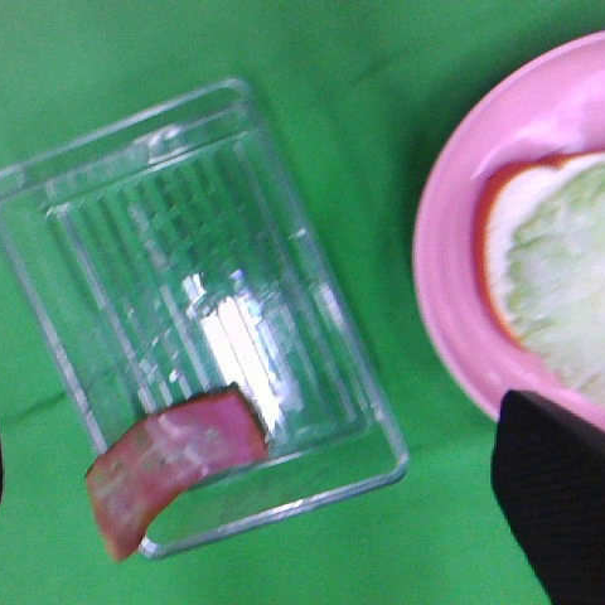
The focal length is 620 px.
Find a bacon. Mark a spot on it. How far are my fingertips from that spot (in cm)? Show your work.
Where the fingertips would meet: at (245, 438), depth ≈ 12.1 cm
Bacon: at (175, 460), depth ≈ 32.9 cm
Forward = object depth - fingertip depth = 32.9 - 12.1 = 20.8 cm
Right of the fingertips ≈ -3.7 cm
Down from the fingertips ≈ 6.6 cm
Straight-line distance = √(forward² + right² + down²) = √(20.8² + (-3.7)² + 6.6²) = 22.1 cm
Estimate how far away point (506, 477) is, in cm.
11.7
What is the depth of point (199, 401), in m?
0.325
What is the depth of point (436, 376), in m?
0.323
